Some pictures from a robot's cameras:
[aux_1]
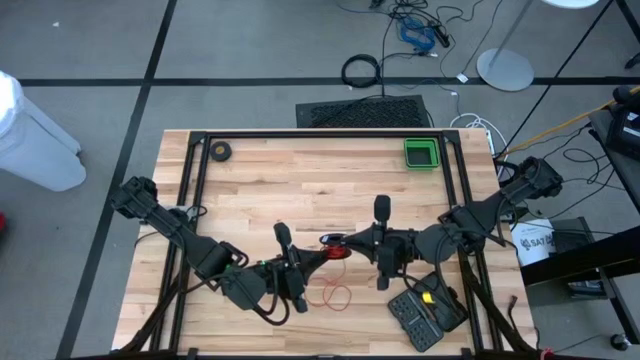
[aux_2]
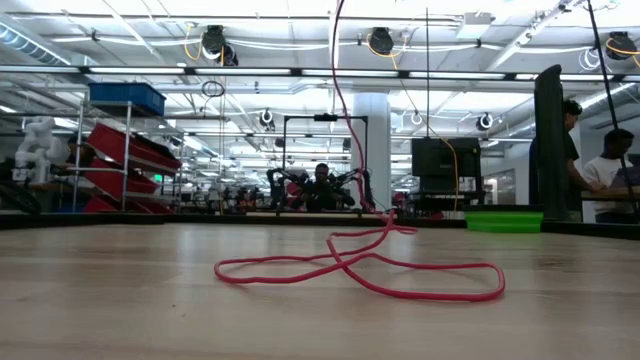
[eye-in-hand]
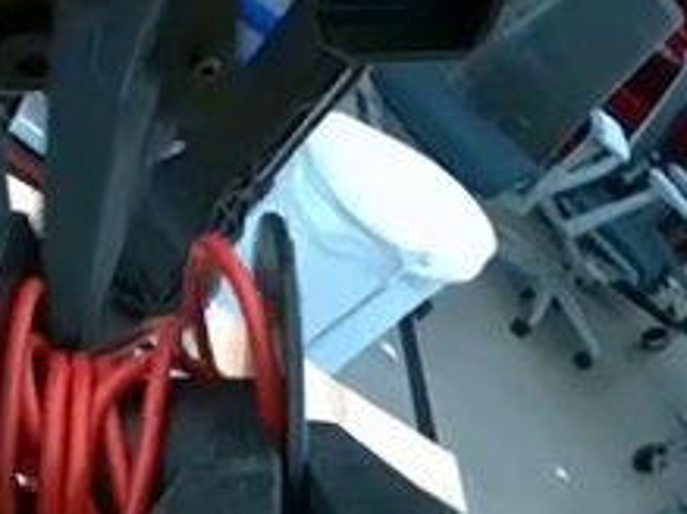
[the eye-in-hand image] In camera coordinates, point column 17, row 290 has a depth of 0.119 m.
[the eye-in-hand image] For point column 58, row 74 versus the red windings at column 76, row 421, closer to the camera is the red windings at column 76, row 421.
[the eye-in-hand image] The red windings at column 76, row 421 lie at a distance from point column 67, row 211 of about 0.029 m.
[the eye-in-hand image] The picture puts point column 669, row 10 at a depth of 2.962 m.
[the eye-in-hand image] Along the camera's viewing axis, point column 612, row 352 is 4.267 m out.
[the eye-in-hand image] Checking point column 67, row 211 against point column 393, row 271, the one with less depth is point column 67, row 211.
